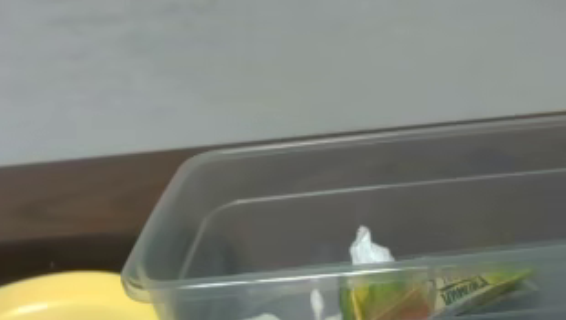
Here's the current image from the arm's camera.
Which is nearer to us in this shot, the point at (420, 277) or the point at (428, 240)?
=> point at (420, 277)
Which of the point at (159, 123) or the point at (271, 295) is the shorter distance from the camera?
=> point at (271, 295)
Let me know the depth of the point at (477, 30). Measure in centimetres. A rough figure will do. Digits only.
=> 56
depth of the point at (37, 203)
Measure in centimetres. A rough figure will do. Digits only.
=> 60
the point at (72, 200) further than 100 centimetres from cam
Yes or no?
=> no
